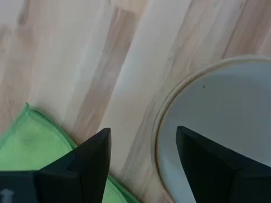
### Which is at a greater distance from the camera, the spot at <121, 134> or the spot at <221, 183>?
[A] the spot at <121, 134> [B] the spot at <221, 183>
A

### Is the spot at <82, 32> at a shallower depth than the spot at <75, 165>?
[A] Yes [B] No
B

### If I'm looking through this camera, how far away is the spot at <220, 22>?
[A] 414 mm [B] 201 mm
B

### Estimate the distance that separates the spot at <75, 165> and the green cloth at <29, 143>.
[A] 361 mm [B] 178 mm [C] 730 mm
B

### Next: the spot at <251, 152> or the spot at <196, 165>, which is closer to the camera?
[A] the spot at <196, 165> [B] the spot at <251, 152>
A

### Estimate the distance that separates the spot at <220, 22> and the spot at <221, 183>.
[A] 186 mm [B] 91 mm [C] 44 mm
A

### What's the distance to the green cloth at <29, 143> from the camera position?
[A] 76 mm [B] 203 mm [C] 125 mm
B

